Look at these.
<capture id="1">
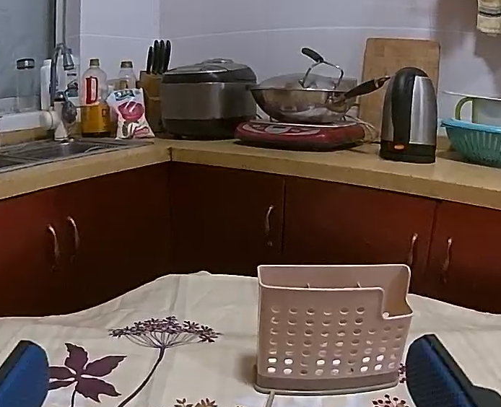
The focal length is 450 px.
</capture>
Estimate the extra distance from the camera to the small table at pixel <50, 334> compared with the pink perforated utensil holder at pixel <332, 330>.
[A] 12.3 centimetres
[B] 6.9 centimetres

[A] 12.3 centimetres

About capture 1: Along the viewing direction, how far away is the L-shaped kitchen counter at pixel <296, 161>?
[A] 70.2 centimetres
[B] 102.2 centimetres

[B] 102.2 centimetres

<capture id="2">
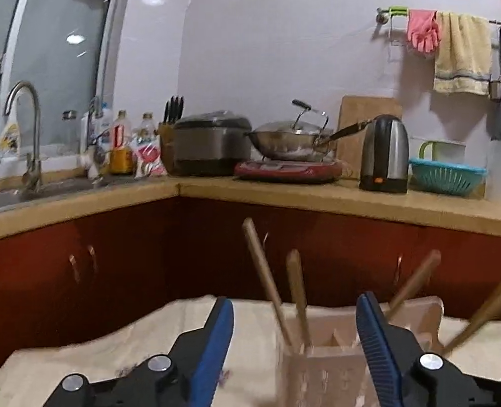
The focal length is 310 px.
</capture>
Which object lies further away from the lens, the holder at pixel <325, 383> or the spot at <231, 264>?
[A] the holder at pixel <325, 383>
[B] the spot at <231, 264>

[B] the spot at <231, 264>

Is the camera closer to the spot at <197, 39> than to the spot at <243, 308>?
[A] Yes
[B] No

[B] No

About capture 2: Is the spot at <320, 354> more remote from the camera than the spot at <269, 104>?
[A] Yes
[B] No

[B] No

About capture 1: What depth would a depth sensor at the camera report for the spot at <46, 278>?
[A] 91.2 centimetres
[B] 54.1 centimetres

[A] 91.2 centimetres

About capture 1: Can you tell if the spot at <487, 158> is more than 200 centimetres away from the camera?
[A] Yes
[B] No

[B] No

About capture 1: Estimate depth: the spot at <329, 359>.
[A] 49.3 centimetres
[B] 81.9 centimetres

[A] 49.3 centimetres

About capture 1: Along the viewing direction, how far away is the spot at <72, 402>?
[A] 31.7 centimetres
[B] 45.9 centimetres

[B] 45.9 centimetres

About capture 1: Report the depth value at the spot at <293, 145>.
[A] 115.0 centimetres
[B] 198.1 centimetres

[A] 115.0 centimetres

